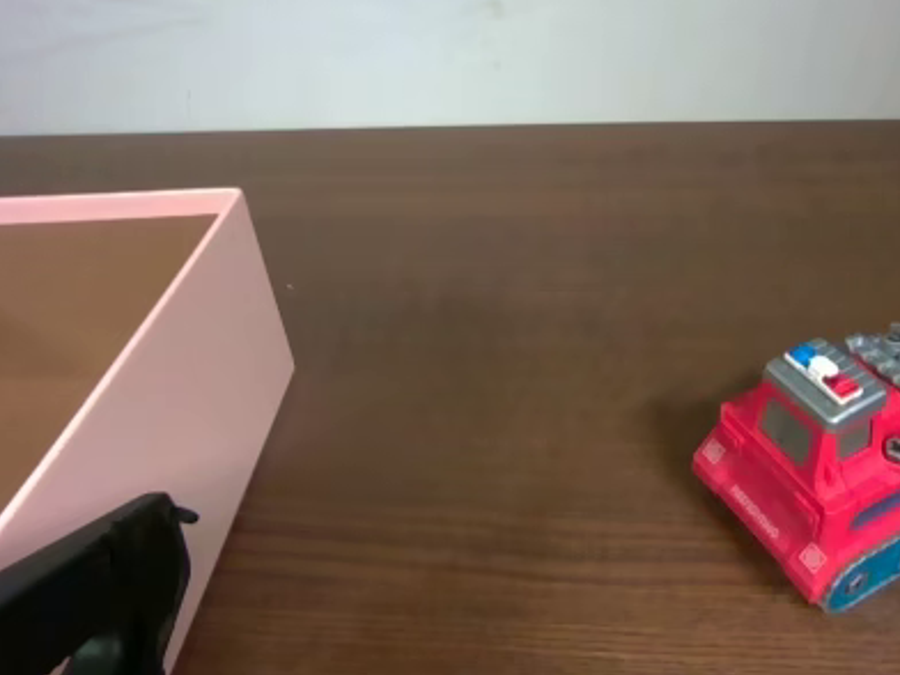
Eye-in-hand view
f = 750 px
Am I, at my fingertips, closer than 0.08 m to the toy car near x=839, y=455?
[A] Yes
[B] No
[B] No
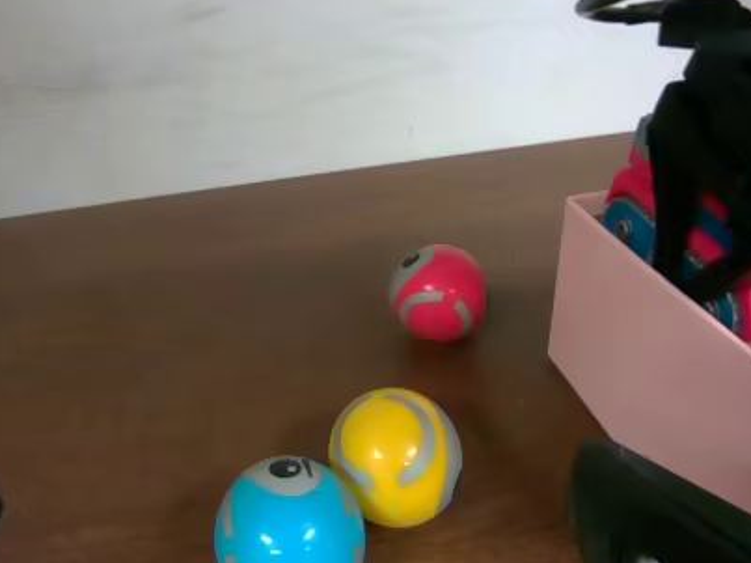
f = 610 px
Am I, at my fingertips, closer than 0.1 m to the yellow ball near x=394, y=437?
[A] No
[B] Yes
[A] No
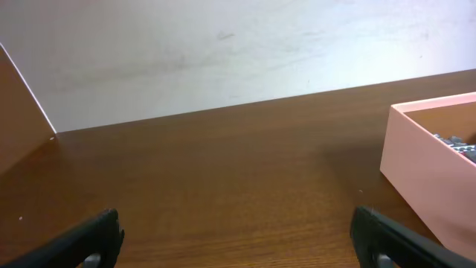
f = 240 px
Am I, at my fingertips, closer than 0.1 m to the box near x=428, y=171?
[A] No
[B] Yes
[A] No
